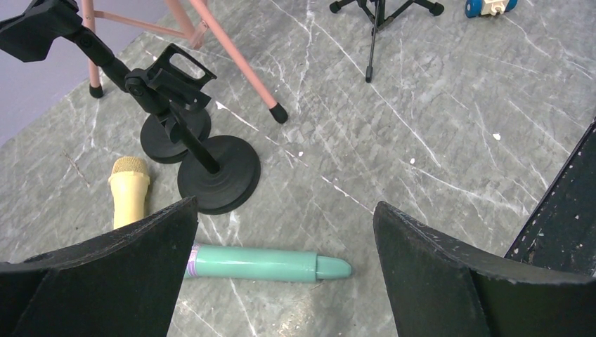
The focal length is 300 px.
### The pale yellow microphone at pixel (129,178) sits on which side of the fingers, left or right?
Left

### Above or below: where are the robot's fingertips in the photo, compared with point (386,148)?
Below

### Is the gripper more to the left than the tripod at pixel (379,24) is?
Yes

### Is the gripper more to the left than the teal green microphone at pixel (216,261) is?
No

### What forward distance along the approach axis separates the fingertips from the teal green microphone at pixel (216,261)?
About 5.0 centimeters

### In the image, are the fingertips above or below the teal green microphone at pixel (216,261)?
Above

